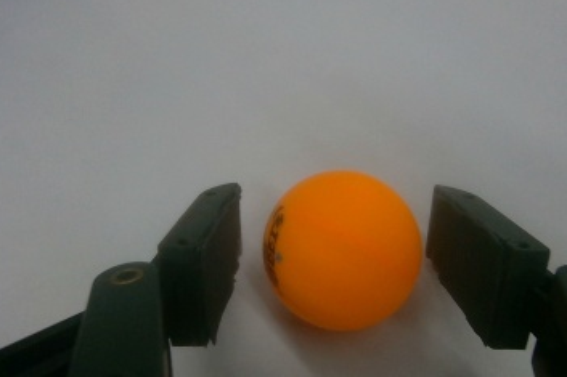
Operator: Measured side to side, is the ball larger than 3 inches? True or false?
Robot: false
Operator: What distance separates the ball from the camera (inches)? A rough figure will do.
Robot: 3 inches
